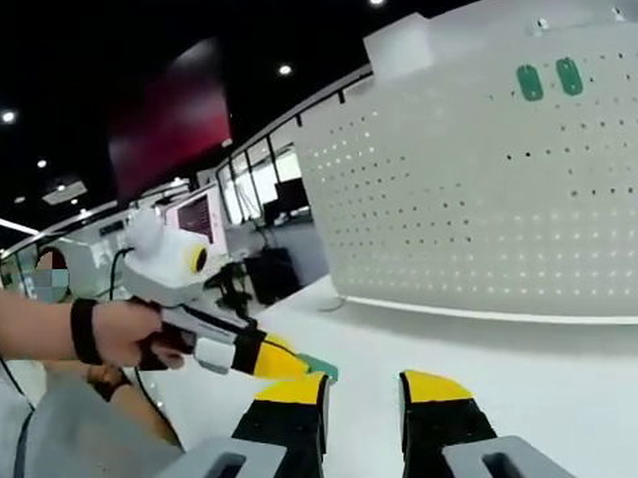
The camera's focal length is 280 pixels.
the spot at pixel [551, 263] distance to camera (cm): 26.6
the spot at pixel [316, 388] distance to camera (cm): 9.2
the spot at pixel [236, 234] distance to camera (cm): 506.2
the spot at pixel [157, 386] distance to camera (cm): 43.2
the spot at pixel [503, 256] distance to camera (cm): 31.8
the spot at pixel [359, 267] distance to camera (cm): 53.7
